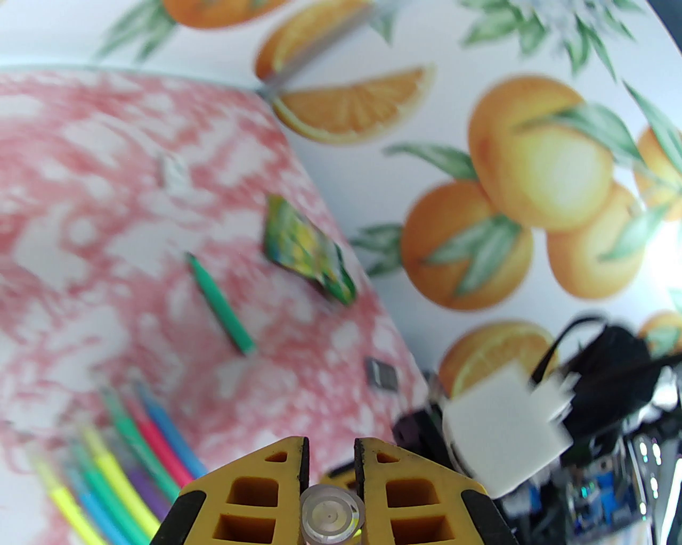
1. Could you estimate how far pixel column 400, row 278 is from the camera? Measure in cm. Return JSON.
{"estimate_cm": 73.6}
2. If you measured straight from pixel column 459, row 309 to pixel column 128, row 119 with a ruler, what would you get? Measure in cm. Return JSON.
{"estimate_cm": 67.2}
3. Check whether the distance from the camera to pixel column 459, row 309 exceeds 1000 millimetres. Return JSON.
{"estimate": false}
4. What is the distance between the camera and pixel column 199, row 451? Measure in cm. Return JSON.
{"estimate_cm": 26.7}
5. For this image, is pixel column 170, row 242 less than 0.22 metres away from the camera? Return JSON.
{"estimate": false}
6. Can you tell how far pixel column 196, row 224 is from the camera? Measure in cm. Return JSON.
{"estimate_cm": 38.6}
